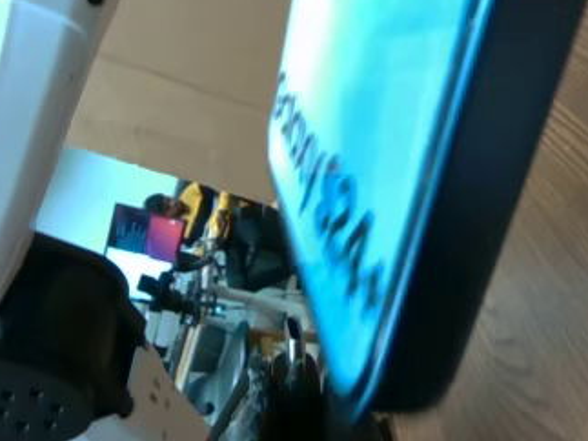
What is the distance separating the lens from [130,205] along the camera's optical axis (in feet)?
10.98

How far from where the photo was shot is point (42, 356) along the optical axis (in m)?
0.30

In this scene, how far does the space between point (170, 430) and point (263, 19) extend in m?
0.61

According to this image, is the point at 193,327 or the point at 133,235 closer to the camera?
the point at 193,327

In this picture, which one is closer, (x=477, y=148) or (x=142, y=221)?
(x=477, y=148)

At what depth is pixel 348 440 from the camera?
0.07m

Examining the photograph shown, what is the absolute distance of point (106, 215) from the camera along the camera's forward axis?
353.1cm

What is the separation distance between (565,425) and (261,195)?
0.63m

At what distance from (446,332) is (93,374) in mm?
301

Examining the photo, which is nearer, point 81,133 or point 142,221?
point 81,133

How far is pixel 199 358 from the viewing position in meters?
2.88

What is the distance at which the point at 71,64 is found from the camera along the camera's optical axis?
8.98 inches

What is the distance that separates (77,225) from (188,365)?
4.002 ft

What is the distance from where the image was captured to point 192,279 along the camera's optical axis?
3.15 m

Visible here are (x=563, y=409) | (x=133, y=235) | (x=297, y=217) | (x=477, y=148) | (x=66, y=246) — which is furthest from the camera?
(x=133, y=235)

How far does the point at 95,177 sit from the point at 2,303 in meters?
3.36

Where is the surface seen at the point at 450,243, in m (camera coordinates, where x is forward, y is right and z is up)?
(0.044, 0.012, -0.002)

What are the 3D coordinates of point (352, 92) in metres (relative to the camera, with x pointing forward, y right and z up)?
(0.063, 0.006, 0.014)

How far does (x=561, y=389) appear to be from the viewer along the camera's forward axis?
387 mm

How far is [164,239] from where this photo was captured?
10.772ft

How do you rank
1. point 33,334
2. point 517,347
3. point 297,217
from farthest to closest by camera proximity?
point 517,347 > point 33,334 > point 297,217

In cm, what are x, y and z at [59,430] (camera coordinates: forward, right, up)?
(31.8, -12.2, -10.9)

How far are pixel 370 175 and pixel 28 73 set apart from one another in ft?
0.68
